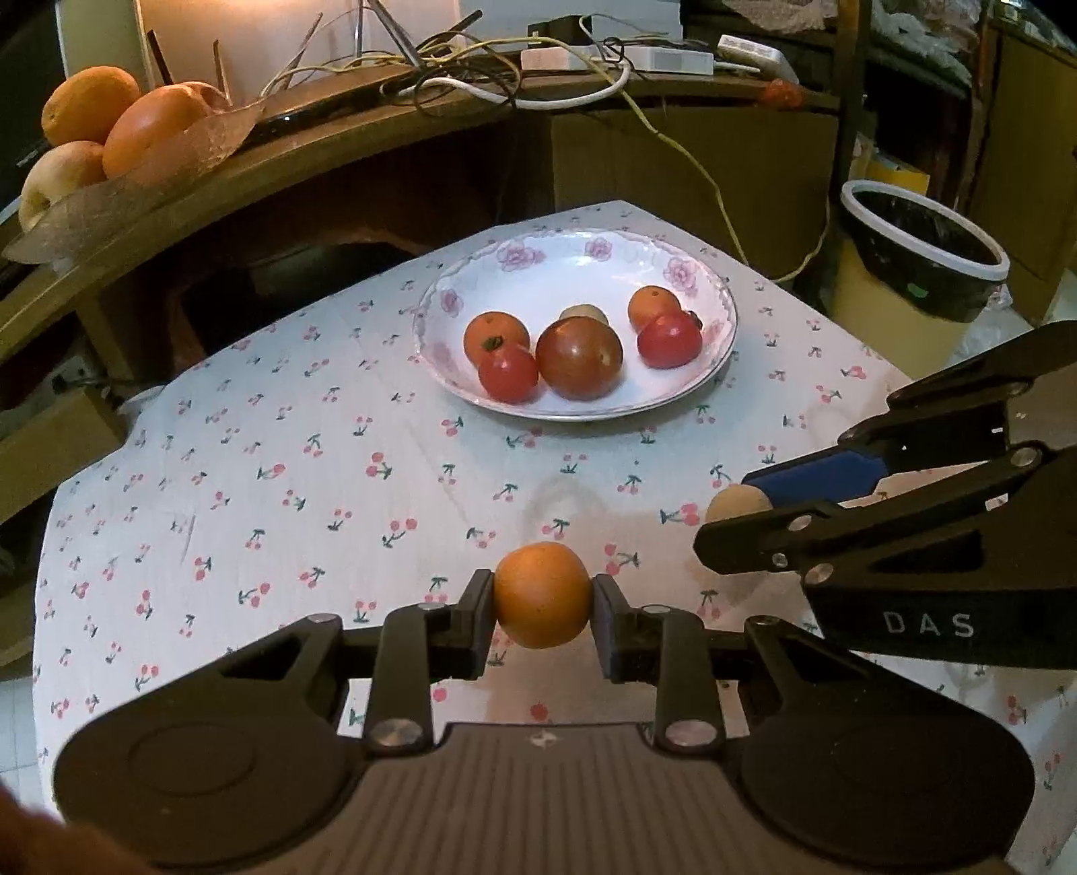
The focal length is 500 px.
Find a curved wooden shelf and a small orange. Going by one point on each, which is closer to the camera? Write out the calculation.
Curved wooden shelf: at (377, 135), depth ≈ 28.8 cm
Small orange: at (542, 594), depth ≈ 14.0 cm
Depths: 14.0 < 28.8
Closer to the camera: small orange
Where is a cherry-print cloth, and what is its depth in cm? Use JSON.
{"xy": [324, 431], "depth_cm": 26.9}
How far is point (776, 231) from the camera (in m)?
0.54
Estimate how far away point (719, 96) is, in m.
0.40
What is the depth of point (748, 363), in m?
0.27
